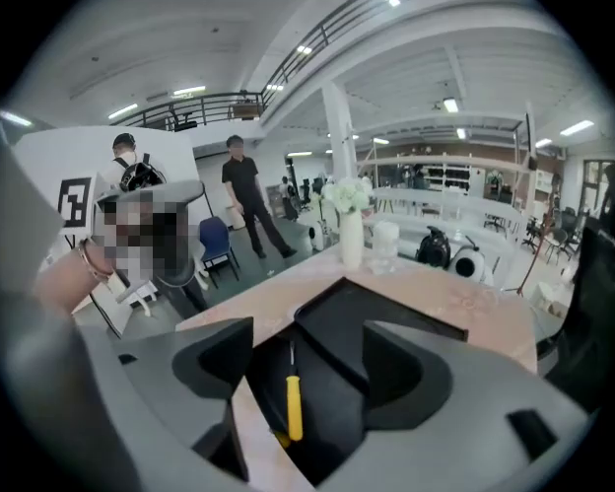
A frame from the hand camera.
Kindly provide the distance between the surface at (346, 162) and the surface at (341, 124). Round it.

51 centimeters.

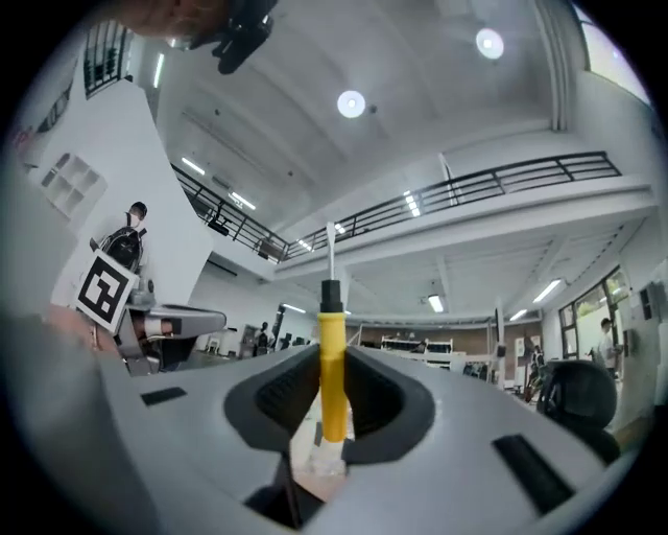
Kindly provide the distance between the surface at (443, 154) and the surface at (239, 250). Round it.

523 centimeters.

